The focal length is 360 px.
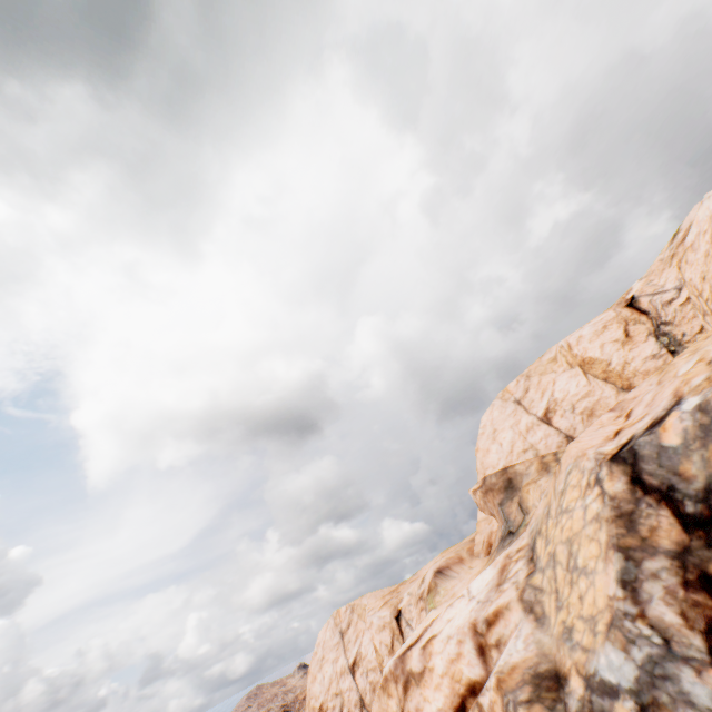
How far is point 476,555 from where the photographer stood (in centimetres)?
3541

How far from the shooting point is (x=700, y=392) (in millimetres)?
11453

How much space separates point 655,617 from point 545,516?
20.4ft

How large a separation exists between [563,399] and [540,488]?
399 inches

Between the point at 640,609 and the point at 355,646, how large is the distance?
4689 centimetres

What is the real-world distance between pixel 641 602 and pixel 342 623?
166 ft

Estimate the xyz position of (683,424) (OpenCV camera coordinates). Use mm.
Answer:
(10174, 2125, 11055)

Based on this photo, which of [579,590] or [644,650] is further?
[579,590]

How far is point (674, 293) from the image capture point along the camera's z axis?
966 inches

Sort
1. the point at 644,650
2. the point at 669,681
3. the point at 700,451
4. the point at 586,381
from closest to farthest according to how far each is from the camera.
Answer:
the point at 669,681, the point at 644,650, the point at 700,451, the point at 586,381

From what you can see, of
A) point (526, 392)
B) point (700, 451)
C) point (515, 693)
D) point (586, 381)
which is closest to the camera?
point (700, 451)

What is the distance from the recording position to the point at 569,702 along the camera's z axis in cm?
1058

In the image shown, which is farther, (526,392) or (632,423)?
(526,392)

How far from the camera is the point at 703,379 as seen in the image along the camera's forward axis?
39.3 ft

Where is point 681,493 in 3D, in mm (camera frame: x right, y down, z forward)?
(9840, 4155, 10766)

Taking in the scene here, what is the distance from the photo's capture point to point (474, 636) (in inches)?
588

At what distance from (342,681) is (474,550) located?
84.9 feet

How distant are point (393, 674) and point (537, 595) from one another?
8362mm

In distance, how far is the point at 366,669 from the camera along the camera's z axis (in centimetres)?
4162

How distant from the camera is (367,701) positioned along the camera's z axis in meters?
40.1

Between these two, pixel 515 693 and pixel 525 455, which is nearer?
pixel 515 693

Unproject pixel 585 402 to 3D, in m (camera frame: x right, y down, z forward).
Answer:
(20.12, 4.04, 31.17)

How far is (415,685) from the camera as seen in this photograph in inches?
625
